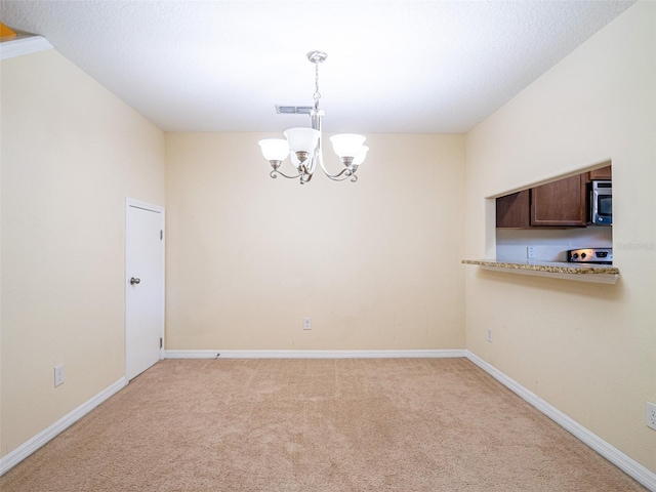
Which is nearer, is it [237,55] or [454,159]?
[237,55]

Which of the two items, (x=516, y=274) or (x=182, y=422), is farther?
(x=516, y=274)

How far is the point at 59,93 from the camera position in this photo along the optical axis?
2352mm

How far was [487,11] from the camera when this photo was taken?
6.19 ft

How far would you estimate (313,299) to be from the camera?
394 cm

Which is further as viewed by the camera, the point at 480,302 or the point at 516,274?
the point at 480,302

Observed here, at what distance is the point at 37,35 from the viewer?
6.95ft

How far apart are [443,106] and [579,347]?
6.98ft

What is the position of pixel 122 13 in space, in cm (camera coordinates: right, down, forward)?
(-109, -123, 192)

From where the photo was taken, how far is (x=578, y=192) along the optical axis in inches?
138

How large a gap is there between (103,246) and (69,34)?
1.42m

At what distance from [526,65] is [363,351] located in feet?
9.61

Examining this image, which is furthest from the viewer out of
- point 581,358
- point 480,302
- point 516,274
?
point 480,302

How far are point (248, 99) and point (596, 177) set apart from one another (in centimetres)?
327

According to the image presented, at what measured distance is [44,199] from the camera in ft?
7.23

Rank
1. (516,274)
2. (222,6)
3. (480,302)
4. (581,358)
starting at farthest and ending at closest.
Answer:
1. (480,302)
2. (516,274)
3. (581,358)
4. (222,6)

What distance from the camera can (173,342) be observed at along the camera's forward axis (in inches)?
154

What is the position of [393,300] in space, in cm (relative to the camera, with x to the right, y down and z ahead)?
(71, 59, 395)

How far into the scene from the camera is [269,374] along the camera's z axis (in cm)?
338

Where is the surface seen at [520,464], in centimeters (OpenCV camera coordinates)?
(104, 119, 198)

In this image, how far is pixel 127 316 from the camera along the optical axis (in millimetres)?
3145

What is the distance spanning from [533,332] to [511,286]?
1.45ft

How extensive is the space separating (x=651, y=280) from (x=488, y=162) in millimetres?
1951
